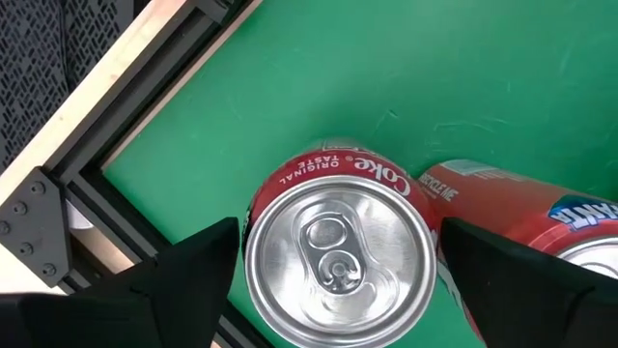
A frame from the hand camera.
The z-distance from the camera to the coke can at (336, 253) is 3.6 inches.
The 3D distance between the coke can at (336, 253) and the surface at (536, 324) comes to 1.9 inches.
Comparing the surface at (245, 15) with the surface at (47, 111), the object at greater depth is the surface at (47, 111).
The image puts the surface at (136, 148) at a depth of 8.3 inches.
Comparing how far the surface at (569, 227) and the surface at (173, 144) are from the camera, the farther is the surface at (173, 144).
